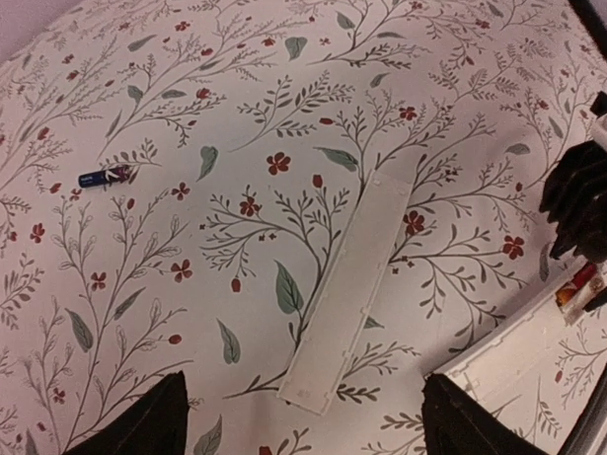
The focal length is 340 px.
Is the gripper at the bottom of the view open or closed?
Open

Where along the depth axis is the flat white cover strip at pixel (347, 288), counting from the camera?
188mm

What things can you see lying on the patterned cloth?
A small dark cylinder, a long pale strip, and a pale tray-like piece with colourful items at one end

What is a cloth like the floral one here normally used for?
Covering a table

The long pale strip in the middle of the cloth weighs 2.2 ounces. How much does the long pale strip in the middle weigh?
2.2 ounces

